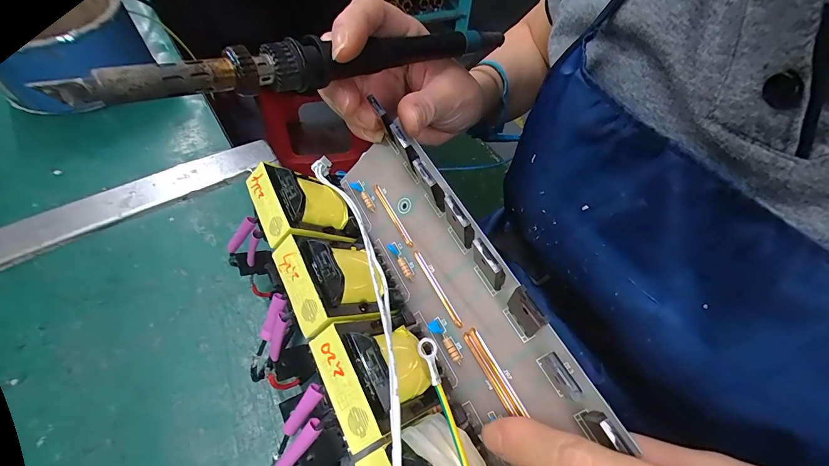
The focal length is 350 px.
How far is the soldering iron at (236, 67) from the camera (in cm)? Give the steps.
Edges: (35, 82), (479, 52)
Actual size across the line of sight ~ 21.8 cm
Size in the image = sqrt((479 - 35)**2 + (82 - 52)**2) = 445 px
Depth = focal length * actual size / size in the image = 350 * 21.8 / 445 = 17.1 cm
